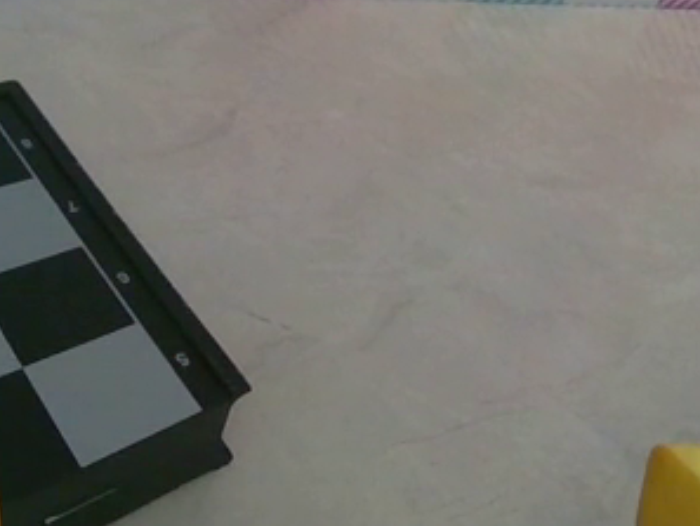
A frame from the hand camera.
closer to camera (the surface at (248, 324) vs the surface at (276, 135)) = the surface at (248, 324)
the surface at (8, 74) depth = 44.8 cm
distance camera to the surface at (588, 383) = 39.4 cm
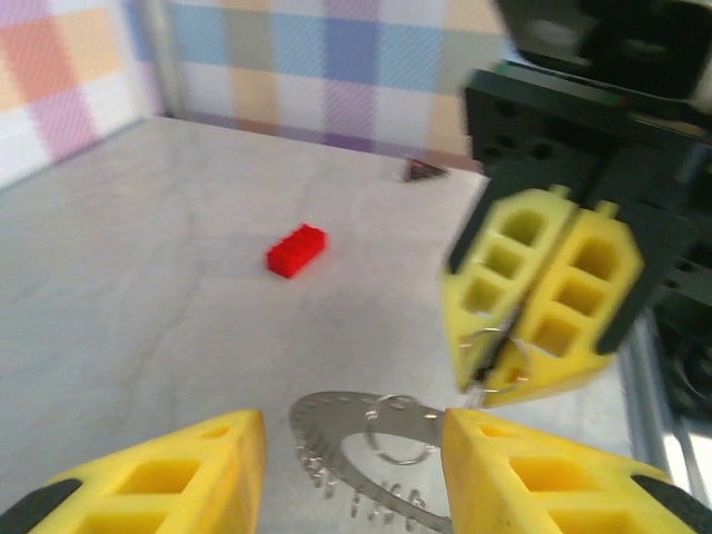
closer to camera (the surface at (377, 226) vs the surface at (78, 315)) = the surface at (78, 315)
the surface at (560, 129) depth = 13.0 cm
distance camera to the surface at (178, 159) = 62.3 cm
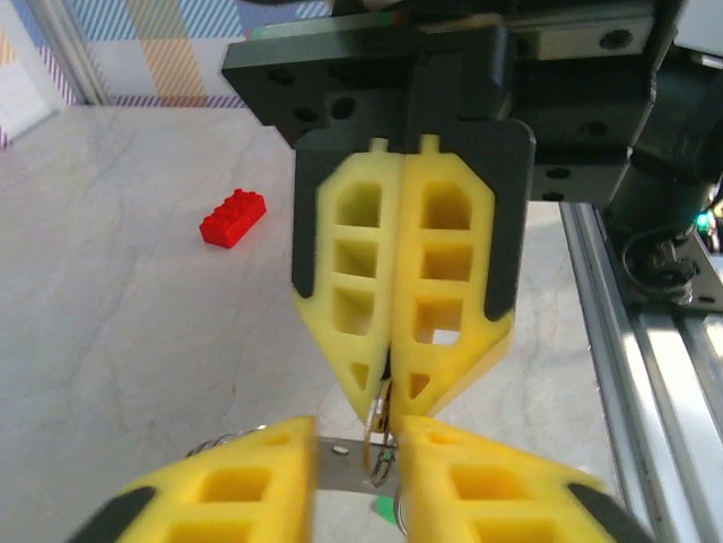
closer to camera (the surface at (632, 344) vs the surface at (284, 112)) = the surface at (284, 112)
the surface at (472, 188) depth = 9.1 cm
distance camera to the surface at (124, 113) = 66.0 cm
